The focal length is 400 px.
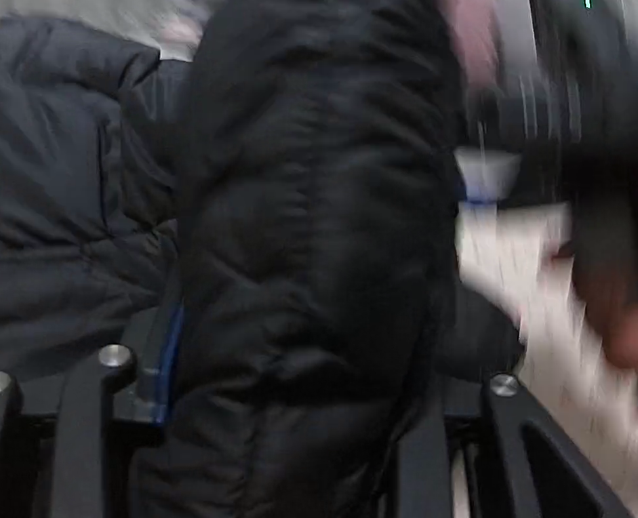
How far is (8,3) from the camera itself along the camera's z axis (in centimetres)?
132.1

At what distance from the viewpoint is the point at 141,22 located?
1.882m

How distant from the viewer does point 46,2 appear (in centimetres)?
146.7

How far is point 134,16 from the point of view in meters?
1.835
